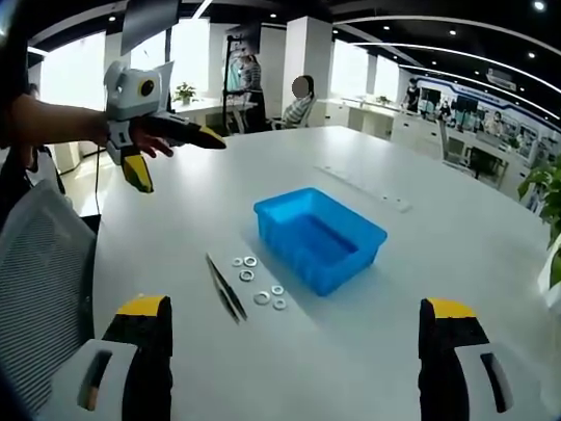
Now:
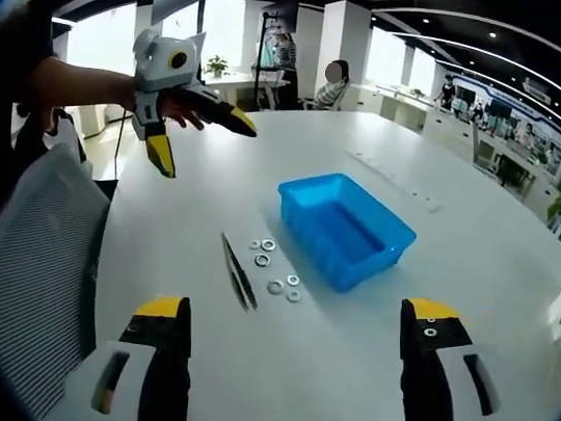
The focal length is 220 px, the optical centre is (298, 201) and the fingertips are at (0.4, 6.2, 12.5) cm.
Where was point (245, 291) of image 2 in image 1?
[234, 305]
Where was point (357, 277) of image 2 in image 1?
[337, 280]
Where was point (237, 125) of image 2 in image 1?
[207, 141]
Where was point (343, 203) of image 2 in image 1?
[316, 215]
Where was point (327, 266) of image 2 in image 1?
[307, 274]
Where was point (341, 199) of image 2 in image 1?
[314, 211]
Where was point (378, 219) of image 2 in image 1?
[351, 225]
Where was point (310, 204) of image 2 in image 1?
[285, 219]
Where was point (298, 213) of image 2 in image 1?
[275, 229]
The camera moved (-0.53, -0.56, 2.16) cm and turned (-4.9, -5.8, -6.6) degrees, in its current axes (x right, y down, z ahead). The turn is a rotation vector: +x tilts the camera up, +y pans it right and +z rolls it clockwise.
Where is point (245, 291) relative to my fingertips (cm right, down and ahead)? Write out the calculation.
In image 1: (234, 305)
Lens distortion: too large to triangulate
Estimated depth ≈ 22.2 cm
Right of the camera ≈ -5.9 cm
Down from the camera ≈ 9.8 cm
Offset = (right, down, depth) − fingertips = (-5.9, 9.8, 22.2) − (0.4, 6.2, 12.5) = (-6.3, 3.6, 9.7) cm
Between the fingers? no
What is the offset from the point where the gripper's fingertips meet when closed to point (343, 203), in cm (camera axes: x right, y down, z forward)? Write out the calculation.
In image 1: (316, 215)
Lens distortion: small
With the camera's turn undone = (316, 215) rotated by (4.9, 5.8, 6.6) degrees = (338, 200)
Shift in x = 338 − 343 = -5 px, too small to triangulate
Estimated depth ≈ 36.3 cm
Right of the camera ≈ 7.5 cm
Down from the camera ≈ 0.2 cm
Offset = (right, down, depth) − fingertips = (7.5, 0.2, 36.3) − (0.4, 6.2, 12.5) = (7.1, -6.0, 23.8) cm
Between the fingers? no
